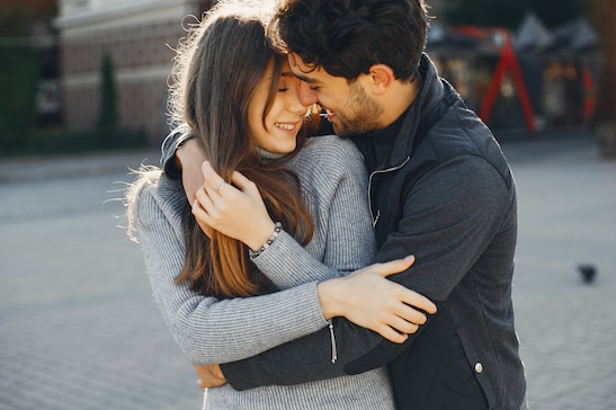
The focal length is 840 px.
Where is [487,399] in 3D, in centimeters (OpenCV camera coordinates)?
(39, 43, 185)

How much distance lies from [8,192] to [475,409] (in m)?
17.3

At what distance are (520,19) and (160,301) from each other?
36.2m

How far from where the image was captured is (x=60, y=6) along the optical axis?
36.6 meters

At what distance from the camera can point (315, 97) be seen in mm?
2040

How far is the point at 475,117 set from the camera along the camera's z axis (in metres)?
1.94

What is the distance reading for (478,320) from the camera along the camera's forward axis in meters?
1.88

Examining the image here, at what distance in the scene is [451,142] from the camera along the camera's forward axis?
1.81 m

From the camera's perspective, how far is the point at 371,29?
180 centimetres

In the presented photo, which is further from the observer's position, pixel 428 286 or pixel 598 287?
pixel 598 287

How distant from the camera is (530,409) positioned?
4.85 m

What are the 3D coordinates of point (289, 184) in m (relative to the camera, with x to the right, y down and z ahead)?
(-0.04, -0.05, 1.99)

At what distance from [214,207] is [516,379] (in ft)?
2.70

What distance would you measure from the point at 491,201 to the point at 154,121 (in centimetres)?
2958

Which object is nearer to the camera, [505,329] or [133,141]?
[505,329]

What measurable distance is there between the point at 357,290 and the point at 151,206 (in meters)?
0.60

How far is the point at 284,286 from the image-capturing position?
1.91 meters

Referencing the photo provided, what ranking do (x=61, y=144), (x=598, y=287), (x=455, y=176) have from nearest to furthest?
(x=455, y=176)
(x=598, y=287)
(x=61, y=144)

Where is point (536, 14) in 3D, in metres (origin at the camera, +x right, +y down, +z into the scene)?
(10.08, -8.42, 37.12)

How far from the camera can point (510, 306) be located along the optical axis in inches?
80.4

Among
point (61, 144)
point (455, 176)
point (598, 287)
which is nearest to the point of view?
point (455, 176)

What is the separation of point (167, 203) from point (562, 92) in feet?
108
